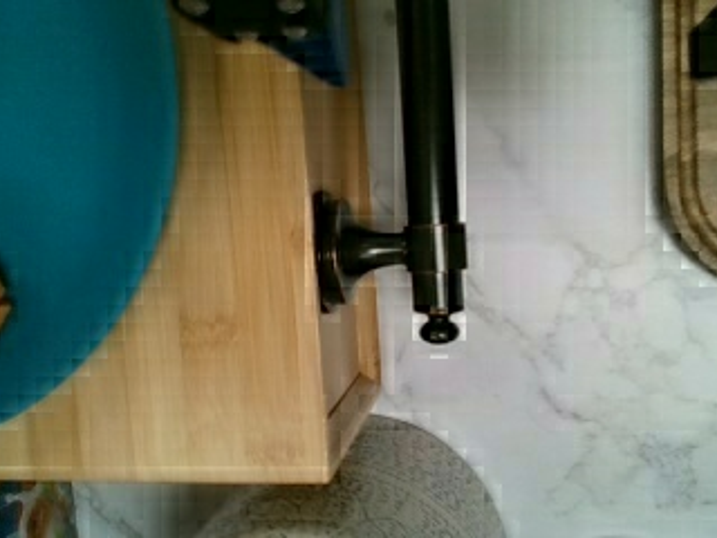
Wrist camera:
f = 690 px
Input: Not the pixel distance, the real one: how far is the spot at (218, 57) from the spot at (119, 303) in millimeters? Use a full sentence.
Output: A string stretched from the spot at (218, 57) to the spot at (119, 303) would measure 91 mm.
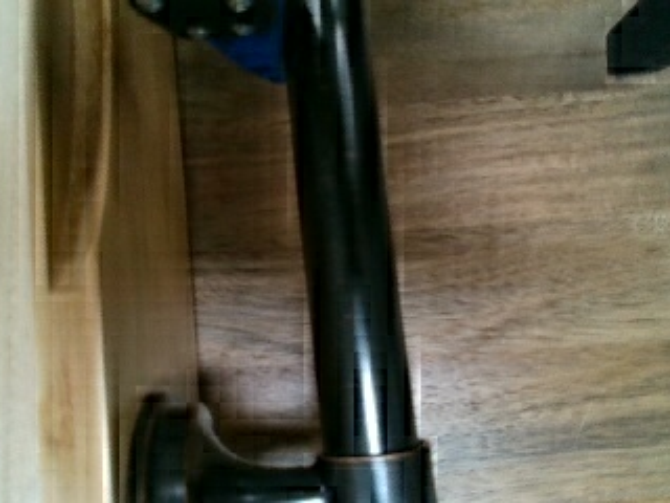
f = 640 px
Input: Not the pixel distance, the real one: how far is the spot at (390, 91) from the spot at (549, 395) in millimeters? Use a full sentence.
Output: A string stretched from the spot at (390, 91) to the spot at (549, 395) would measure 115 mm.
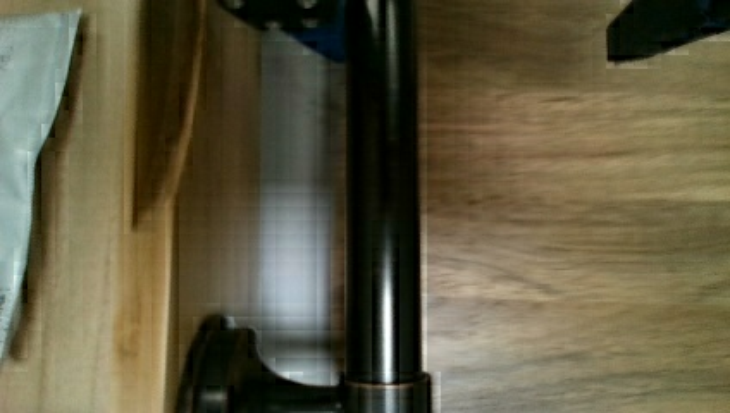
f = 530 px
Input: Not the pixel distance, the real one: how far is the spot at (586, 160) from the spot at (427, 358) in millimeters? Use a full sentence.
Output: A string stretched from the spot at (586, 160) to the spot at (427, 358) would measure 105 mm.
